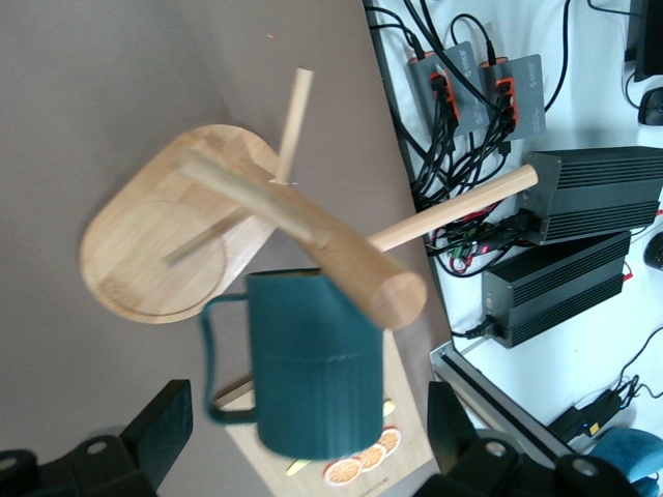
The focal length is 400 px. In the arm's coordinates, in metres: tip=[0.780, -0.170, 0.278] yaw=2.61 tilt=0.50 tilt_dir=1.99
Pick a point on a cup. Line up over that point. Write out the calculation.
Cup: at (311, 363)
Where the gripper would land: (277, 347)
Offset right in the picture ≈ 0.013 m
Offset up in the picture ≈ -0.007 m
Picture right, in the arm's axes = (cos(yaw), sin(yaw)) = (cos(2.61), sin(2.61)) = (-0.862, 0.507)
Picture up, in the arm's axes = (-sin(yaw), cos(yaw)) = (-0.507, -0.862)
Move = offset right · picture right + offset up · picture up = 0.013 · (-0.862, 0.507) + (-0.007) · (-0.507, -0.862) = (-0.008, 0.013) m
Goal = tip + move = (0.780, -0.170) + (-0.008, 0.013) = (0.772, -0.157) m
Length of the move = √((-0.008)² + 0.013²) = 0.015 m
Lined up before moving (within 0.02 m)? 0.015 < 0.02, so yes
